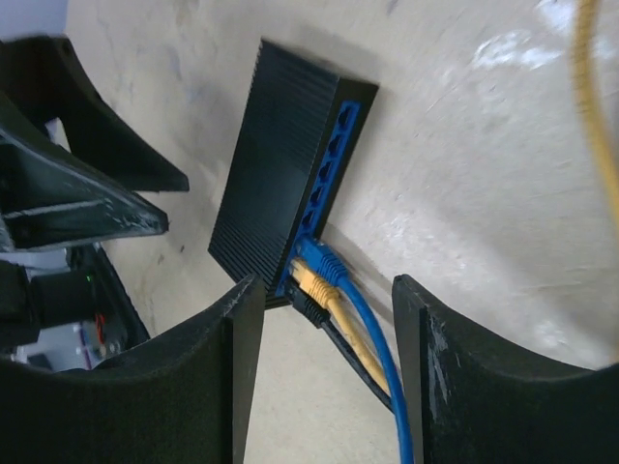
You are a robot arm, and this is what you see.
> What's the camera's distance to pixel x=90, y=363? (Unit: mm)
578mm.
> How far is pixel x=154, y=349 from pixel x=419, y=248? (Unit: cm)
14.2cm.
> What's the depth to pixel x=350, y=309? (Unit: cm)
21.8cm.
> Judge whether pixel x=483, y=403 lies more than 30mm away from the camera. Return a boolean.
True
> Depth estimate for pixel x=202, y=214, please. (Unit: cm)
34.1cm.
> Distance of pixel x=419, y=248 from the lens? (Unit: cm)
19.8cm.
